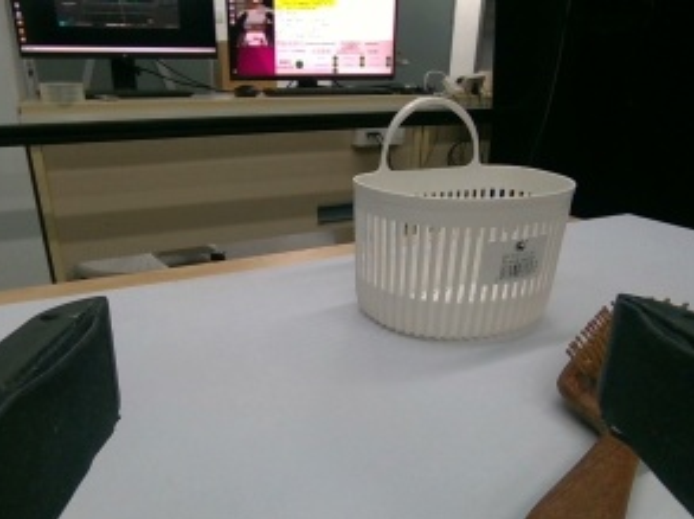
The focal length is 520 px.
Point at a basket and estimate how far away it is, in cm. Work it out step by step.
Pixel: (458, 226)
Edge pixels: (356, 199), (559, 248)
Apparent span = √((559 − 356)² + (248 − 199)²) = 209 px
Real span ≈ 14.2 cm
Depth = focal length × real span ÷ apparent span = 520 × 14.2 ÷ 209 = 35.3 cm
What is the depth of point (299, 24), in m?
1.74
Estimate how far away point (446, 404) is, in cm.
28.9
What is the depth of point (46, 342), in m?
0.07
